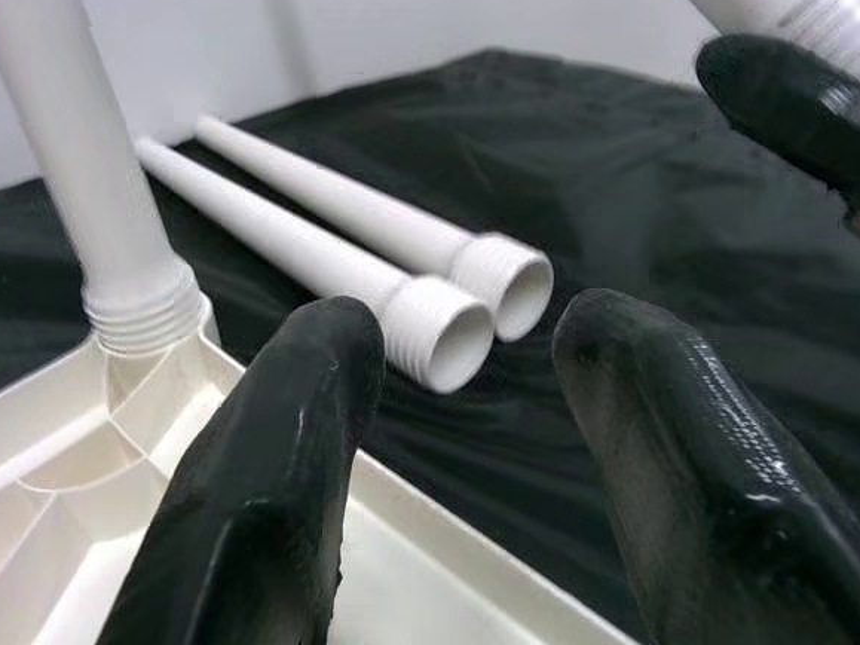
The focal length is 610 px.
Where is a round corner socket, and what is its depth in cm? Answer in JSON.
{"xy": [435, 326], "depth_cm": 24.7}
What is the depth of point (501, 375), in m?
0.268
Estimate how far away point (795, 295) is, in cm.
30.5
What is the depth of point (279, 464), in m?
0.060
